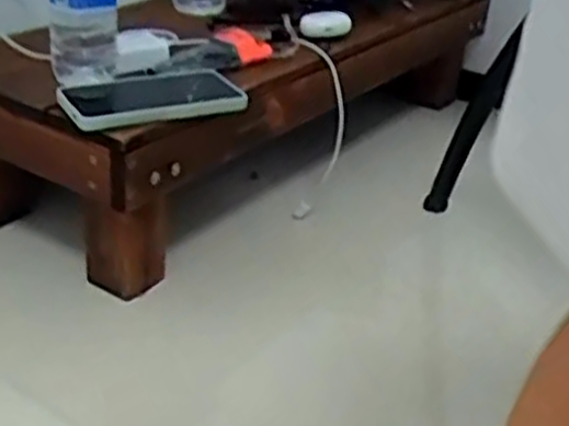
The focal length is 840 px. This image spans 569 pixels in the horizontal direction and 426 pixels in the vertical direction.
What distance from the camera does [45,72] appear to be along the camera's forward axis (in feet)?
2.777

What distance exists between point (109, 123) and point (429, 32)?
55.0cm

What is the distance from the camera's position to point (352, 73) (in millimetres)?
976

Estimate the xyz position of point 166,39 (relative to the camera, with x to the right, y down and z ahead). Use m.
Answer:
(-0.122, -0.179, 0.861)

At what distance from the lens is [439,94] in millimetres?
1281

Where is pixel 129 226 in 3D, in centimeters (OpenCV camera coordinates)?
(-13.9, 1.2, 74.7)

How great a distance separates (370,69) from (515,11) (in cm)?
43.8

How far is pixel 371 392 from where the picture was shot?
1024 mm

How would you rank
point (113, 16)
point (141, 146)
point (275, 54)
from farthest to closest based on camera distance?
point (275, 54) > point (113, 16) > point (141, 146)

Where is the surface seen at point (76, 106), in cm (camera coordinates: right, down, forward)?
(-18.2, -9.3, 72.4)

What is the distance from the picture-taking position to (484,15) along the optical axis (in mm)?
1305

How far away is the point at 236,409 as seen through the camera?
3.112 feet

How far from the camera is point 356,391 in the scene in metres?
1.025

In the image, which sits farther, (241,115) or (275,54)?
(275,54)

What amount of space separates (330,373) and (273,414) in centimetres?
8.9

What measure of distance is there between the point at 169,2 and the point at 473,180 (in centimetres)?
44.6

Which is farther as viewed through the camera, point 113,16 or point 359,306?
point 359,306

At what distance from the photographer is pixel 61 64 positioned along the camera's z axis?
76.7cm

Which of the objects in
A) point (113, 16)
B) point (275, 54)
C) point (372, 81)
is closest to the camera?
point (113, 16)

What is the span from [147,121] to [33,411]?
268mm

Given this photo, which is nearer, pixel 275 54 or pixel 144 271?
pixel 144 271

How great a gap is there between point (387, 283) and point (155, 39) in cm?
42.4

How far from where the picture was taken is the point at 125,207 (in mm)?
733
